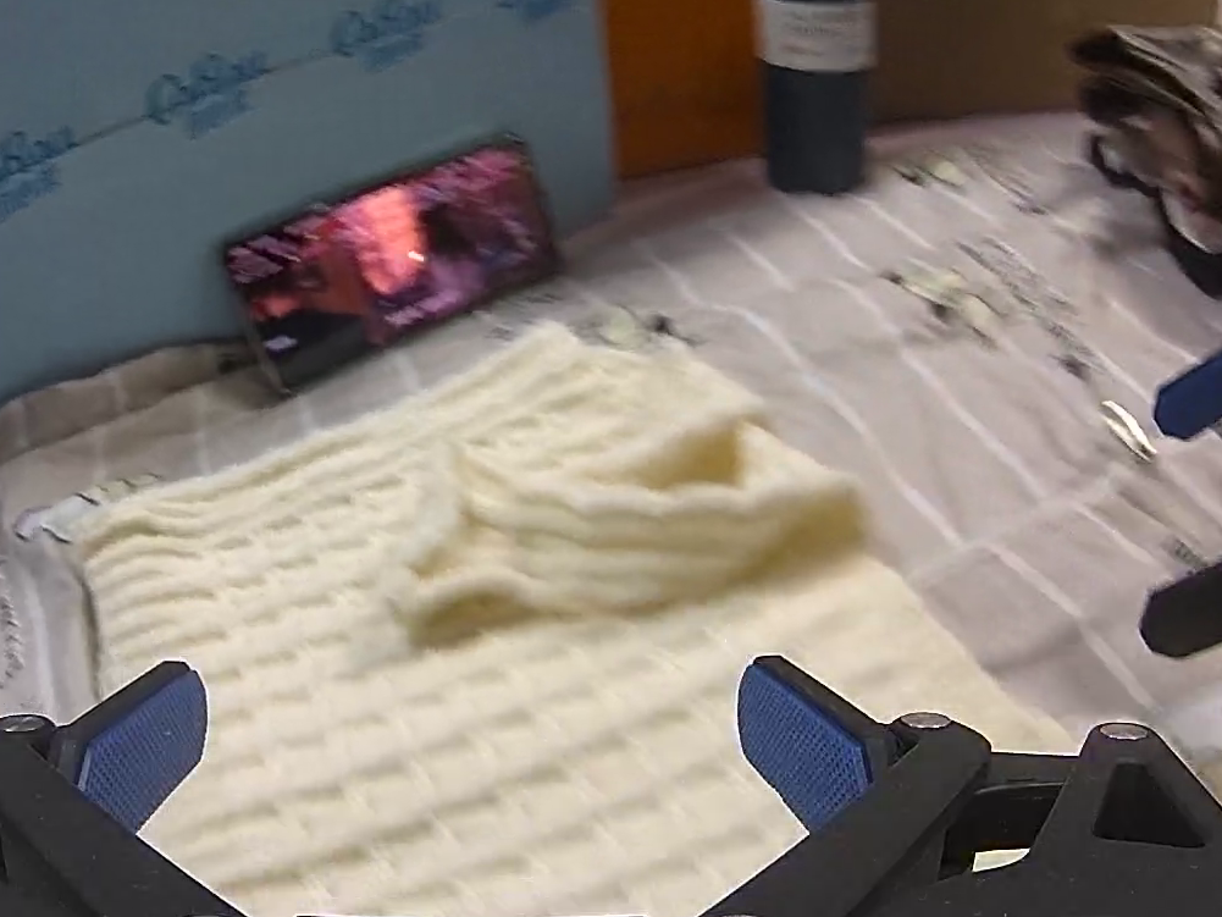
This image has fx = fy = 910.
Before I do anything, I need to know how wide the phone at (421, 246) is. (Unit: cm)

7.1

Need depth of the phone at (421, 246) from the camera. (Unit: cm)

42.4

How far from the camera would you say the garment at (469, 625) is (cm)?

26.1

